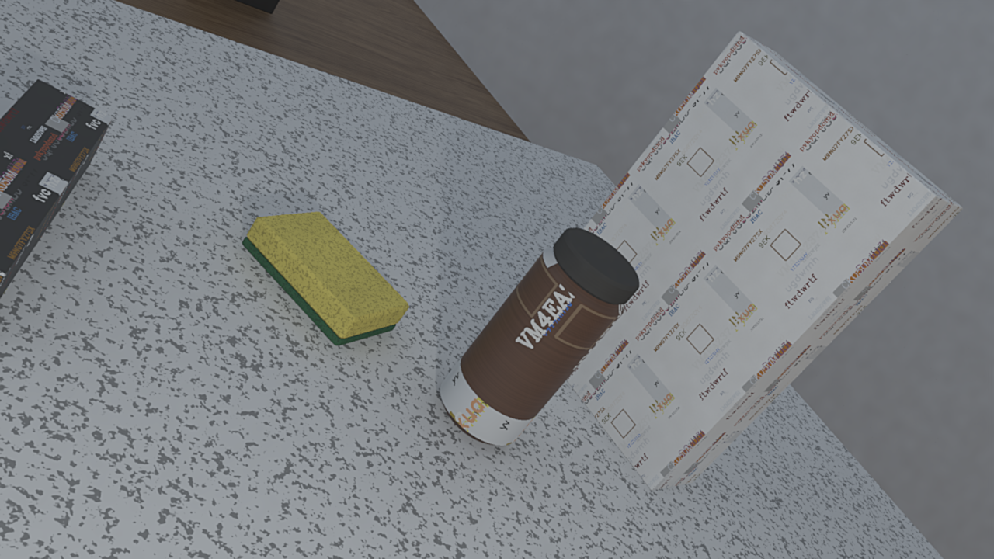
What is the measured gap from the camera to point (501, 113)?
4.015 m

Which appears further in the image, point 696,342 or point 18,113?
point 696,342

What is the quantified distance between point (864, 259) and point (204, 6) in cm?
281.0

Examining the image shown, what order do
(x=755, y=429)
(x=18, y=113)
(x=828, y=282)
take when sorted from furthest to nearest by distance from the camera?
(x=755, y=429), (x=828, y=282), (x=18, y=113)

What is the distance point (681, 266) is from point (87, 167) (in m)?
0.401

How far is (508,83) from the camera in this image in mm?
4088

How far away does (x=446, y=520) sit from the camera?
21.14 inches

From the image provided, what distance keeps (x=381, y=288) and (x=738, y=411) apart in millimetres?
263

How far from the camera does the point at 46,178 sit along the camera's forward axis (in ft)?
1.635

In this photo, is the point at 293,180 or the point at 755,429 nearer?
the point at 293,180

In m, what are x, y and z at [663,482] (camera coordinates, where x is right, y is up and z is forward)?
(0.121, -0.147, 0.697)

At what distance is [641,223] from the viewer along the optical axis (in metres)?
0.715

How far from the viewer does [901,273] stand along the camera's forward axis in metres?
2.833

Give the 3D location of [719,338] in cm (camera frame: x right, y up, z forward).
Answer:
(15.4, -4.1, 66.8)

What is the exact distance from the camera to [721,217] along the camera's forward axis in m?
0.674

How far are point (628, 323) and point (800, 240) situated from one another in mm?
143

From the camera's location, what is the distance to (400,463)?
1.809 ft
